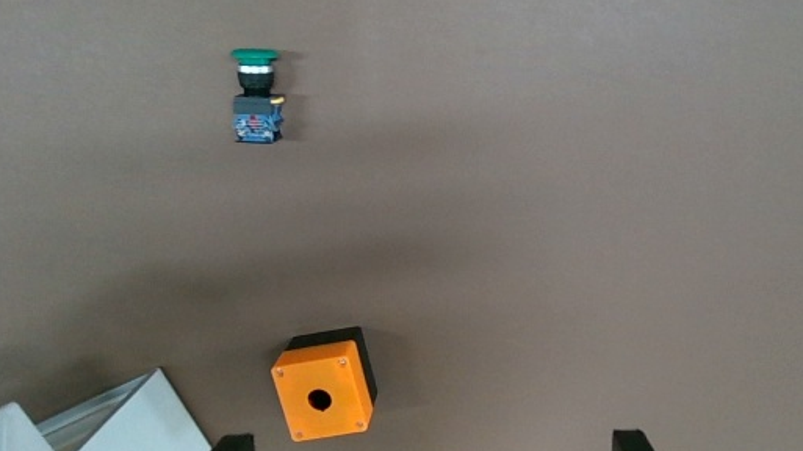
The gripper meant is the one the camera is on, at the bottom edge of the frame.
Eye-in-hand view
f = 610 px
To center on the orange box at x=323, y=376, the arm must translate left.
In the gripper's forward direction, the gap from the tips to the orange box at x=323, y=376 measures 366 mm.
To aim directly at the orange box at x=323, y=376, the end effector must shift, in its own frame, down.
